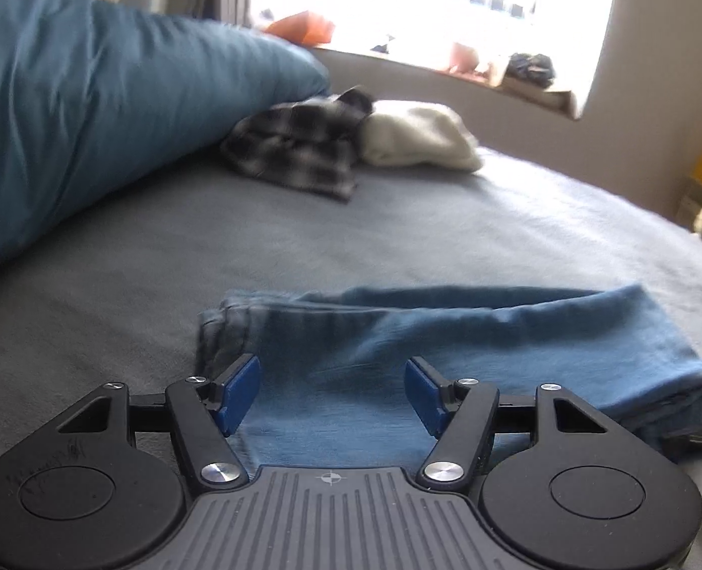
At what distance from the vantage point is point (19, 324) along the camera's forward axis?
18.6 cm

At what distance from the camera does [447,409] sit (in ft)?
0.306

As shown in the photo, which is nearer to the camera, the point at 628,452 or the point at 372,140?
the point at 628,452

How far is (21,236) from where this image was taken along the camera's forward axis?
205mm

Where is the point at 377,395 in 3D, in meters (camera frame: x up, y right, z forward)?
(-0.059, 0.014, 0.194)

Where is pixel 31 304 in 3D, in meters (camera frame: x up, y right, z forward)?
(-0.017, -0.232, 0.201)

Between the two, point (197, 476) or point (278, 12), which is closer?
point (197, 476)

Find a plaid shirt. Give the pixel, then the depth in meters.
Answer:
(301, 145), 0.478 meters

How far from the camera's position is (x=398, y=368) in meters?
0.206

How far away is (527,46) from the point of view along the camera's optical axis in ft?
5.357

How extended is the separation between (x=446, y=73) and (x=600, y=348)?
4.486 feet

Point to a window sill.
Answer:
(538, 95)

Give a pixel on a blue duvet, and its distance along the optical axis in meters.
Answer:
(54,110), 0.209 meters

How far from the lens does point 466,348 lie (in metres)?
0.232

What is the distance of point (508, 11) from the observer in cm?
157.0

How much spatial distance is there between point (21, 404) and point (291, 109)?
45.2 centimetres

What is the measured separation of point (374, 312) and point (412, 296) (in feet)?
0.149

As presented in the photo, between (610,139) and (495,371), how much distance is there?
1.632 meters

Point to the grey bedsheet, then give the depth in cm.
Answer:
[382, 216], 42.3 cm

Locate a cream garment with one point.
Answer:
[422, 138]

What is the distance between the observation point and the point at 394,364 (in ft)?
0.678

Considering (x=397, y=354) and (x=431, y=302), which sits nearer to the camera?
(x=397, y=354)
